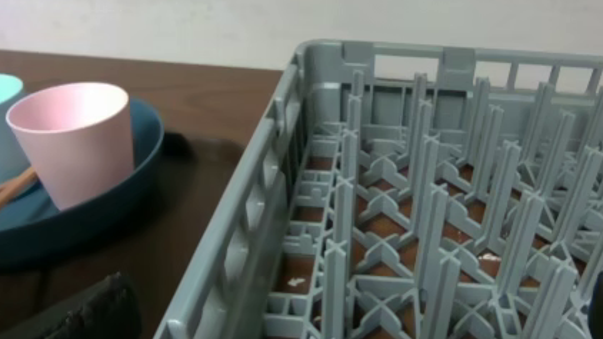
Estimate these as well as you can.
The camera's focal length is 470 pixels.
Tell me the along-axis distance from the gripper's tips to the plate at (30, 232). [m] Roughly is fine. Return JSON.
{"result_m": 0.16}
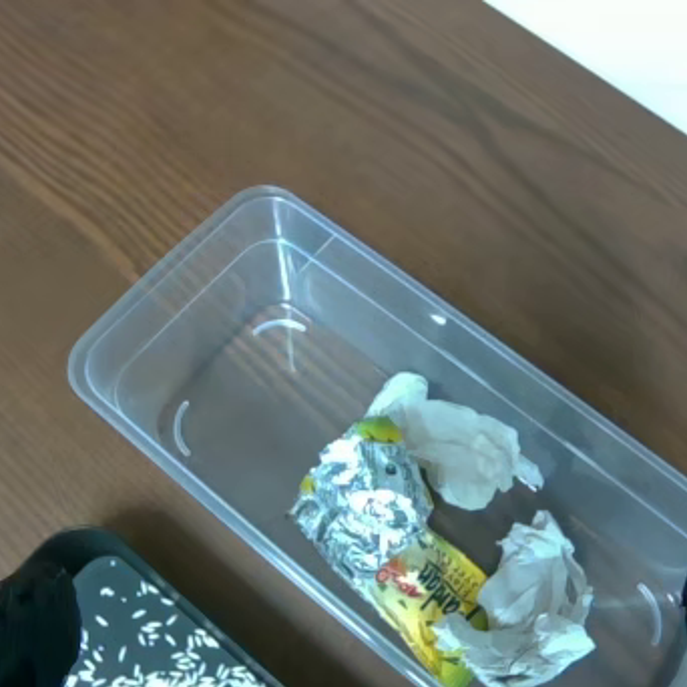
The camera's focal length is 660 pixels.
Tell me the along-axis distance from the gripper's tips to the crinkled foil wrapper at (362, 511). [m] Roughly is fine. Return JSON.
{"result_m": 0.18}
